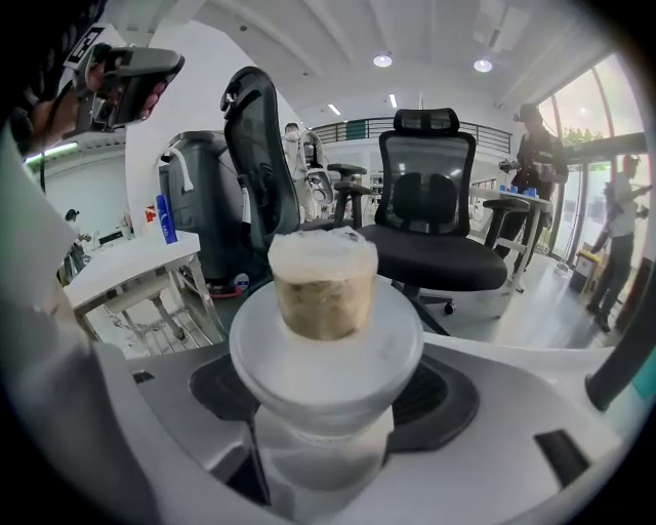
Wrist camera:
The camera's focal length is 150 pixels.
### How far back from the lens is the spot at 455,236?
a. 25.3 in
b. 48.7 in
a.

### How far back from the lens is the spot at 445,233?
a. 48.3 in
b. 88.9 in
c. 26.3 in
c.

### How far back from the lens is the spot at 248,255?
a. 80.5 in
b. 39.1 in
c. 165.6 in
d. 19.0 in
b.

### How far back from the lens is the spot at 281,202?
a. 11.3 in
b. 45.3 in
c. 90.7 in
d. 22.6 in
d.

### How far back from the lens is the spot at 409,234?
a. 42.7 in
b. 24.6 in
b.

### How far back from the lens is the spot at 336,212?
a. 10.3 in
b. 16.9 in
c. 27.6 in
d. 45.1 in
c.

